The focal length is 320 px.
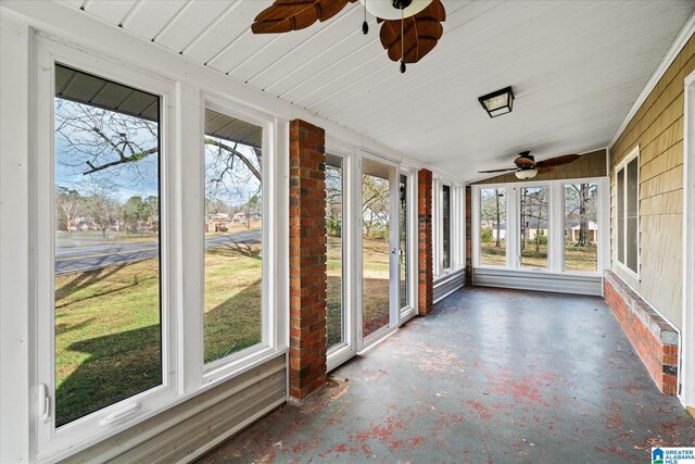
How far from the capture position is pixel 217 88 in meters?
2.17

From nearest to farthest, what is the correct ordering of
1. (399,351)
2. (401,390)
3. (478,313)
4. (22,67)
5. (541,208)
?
(22,67) < (401,390) < (399,351) < (478,313) < (541,208)

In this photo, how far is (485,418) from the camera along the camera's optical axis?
8.18 feet

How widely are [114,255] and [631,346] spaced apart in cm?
534

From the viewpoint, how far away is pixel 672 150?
9.61 feet

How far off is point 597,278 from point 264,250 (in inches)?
276

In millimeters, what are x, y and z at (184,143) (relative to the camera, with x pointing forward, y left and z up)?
(2025, 1020, 549)

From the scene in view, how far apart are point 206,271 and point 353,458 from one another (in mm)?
1559

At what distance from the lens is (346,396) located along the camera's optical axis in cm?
284

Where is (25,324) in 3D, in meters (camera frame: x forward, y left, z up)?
(1.44, 1.43, -0.41)

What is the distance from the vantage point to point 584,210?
22.0ft

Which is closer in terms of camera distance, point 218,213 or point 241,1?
point 241,1

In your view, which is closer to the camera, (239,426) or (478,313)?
(239,426)

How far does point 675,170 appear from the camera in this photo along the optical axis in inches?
112

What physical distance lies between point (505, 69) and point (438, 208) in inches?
156

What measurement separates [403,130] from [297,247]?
77.7 inches

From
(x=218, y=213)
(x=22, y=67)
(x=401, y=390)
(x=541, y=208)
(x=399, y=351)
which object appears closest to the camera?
(x=22, y=67)

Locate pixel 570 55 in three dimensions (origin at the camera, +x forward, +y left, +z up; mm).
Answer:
(2584, -1776, 1400)

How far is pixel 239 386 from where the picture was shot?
2.36 m

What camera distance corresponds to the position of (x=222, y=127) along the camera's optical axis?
2.37 metres

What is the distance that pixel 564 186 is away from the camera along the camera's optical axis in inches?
270

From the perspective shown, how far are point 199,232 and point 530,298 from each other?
6512mm

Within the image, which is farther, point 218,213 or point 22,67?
point 218,213
